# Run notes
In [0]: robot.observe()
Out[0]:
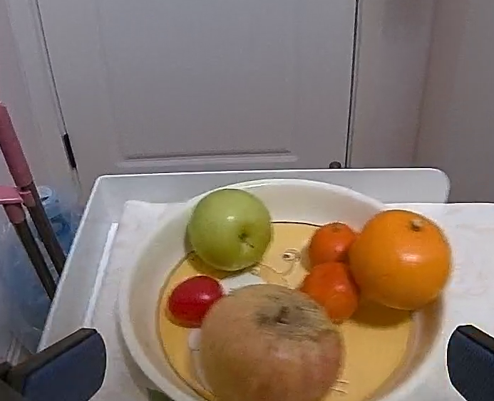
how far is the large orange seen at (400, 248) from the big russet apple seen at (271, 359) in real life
~9.8 centimeters
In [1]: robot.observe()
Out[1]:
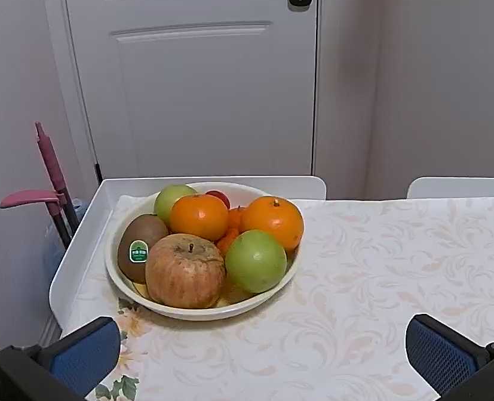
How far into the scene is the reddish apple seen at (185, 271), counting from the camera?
Looks like 35.6 centimeters.
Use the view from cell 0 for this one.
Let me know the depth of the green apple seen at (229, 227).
About 33.0 centimeters.
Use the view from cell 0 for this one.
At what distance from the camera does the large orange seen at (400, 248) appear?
I'd say 28.0 centimeters.
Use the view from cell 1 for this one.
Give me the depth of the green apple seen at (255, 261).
Estimated at 36.1 centimeters.
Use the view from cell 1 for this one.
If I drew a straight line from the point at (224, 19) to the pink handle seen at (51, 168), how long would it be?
That's roughly 80.4 centimeters.
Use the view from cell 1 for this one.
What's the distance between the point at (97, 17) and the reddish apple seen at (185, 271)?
Roughly 114.1 centimeters in a straight line.
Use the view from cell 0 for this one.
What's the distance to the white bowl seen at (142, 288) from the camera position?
Roughly 32.5 centimeters.
